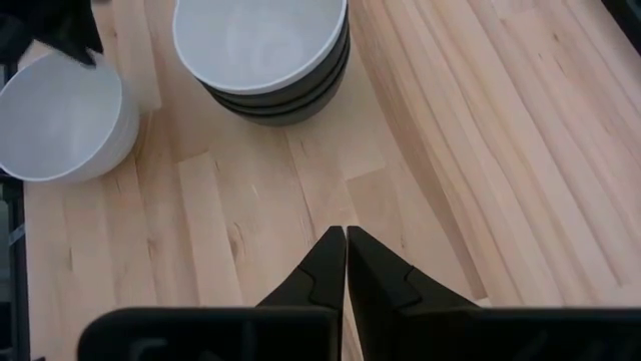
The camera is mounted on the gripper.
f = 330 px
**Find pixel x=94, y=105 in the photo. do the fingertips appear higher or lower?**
lower

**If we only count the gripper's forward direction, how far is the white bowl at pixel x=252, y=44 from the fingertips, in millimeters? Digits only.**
246

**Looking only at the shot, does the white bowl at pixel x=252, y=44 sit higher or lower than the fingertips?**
higher

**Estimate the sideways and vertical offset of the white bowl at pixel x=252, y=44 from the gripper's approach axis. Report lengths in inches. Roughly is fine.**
3 left, 3 up

